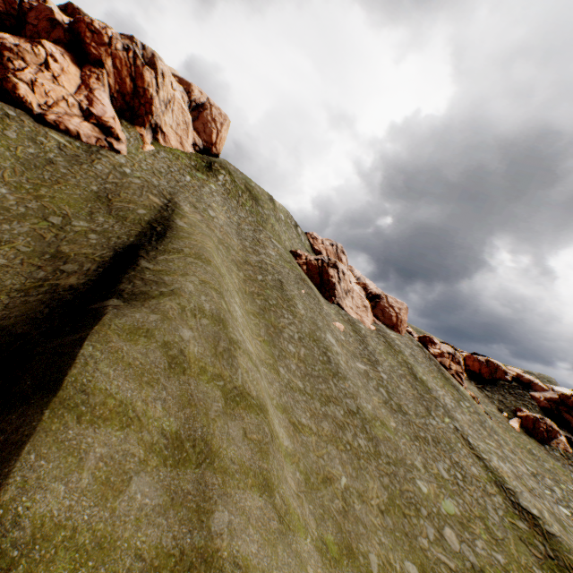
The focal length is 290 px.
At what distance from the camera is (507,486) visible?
27.9 m

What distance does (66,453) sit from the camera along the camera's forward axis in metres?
8.23

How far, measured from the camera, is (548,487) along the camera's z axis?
3541cm

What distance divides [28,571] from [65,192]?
26252 millimetres

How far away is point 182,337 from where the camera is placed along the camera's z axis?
548 inches

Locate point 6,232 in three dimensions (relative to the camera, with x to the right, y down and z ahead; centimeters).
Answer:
(-1785, -346, 1828)

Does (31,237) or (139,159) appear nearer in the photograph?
(31,237)

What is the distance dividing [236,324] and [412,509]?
18055 mm

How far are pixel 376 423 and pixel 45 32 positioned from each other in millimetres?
55253

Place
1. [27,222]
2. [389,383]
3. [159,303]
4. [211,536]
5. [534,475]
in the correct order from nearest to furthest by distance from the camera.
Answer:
1. [211,536]
2. [159,303]
3. [27,222]
4. [389,383]
5. [534,475]

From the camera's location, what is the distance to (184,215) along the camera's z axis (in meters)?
29.9

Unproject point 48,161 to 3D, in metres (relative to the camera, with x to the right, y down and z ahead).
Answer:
(-21.64, -11.37, 26.08)

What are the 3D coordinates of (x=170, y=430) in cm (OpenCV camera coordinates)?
(-442, 548, 1093)

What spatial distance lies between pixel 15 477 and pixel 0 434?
1570 millimetres

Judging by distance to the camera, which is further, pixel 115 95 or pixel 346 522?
pixel 115 95

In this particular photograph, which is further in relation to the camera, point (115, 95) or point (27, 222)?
point (115, 95)

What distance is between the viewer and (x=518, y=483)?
29656 mm

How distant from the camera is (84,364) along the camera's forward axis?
999cm

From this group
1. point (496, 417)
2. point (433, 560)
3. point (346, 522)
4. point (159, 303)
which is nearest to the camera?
point (159, 303)

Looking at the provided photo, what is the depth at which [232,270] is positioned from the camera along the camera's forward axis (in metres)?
28.4

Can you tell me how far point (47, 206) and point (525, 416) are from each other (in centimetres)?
7200

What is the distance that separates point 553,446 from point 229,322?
59595mm

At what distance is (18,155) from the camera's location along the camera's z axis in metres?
24.1
